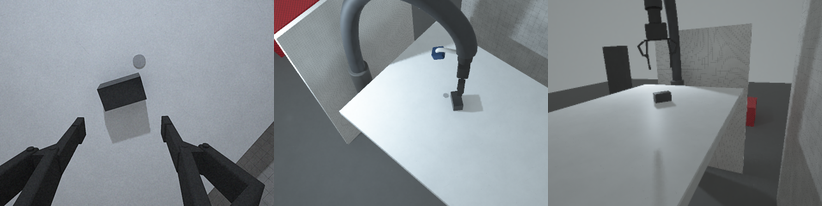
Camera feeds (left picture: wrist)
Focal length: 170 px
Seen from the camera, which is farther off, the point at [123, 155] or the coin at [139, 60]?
the point at [123, 155]
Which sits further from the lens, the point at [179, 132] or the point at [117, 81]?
the point at [179, 132]
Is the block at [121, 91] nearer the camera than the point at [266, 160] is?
yes
